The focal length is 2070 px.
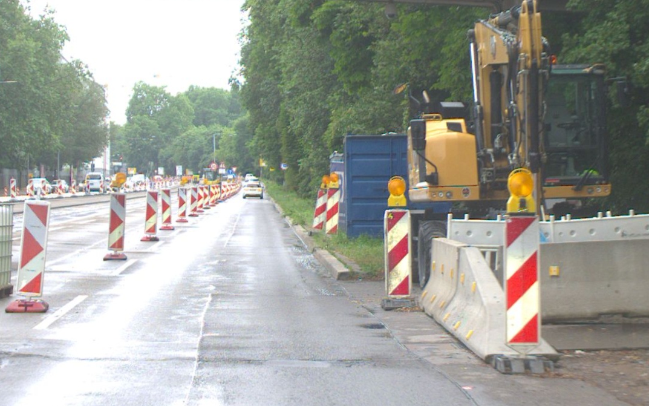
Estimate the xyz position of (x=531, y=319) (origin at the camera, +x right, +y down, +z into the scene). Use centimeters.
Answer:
(166, 93, 1666)

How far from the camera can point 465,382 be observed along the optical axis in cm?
1559

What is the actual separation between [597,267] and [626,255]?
332mm

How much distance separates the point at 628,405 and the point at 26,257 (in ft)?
43.3

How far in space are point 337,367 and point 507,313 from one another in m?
2.33

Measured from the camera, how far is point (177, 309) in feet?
77.5

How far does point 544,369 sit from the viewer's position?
1644 cm

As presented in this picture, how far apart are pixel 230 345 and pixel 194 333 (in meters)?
1.09

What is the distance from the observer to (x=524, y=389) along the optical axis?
1505 centimetres

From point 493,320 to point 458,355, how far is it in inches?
42.8

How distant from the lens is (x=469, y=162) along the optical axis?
29.3 meters

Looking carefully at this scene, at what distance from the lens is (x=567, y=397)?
1457cm

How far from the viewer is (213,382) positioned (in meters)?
15.5

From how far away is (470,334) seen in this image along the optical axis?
20.1 m

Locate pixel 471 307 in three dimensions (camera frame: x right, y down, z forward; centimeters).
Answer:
(146, 104, 2078)

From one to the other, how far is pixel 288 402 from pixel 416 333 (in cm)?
651

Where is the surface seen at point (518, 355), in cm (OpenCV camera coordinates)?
(156, 122, 1676)

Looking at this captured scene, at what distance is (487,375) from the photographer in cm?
1625
